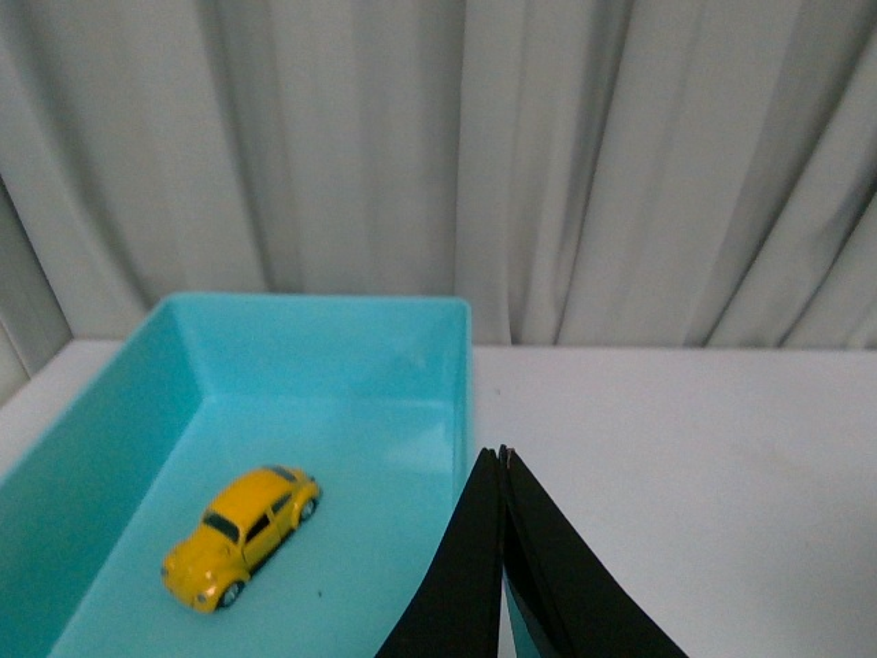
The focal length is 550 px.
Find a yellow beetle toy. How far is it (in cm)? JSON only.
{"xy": [243, 536], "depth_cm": 31.3}
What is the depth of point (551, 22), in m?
0.371
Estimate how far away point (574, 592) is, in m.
0.065
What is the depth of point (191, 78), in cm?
38.8
